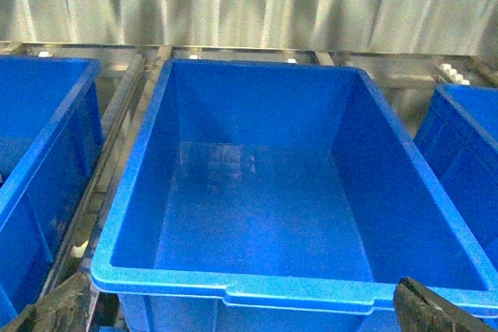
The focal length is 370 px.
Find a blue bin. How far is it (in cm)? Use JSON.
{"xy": [279, 200], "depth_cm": 65.0}
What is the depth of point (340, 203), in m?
0.65
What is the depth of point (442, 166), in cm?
61.7
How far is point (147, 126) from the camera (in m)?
0.53
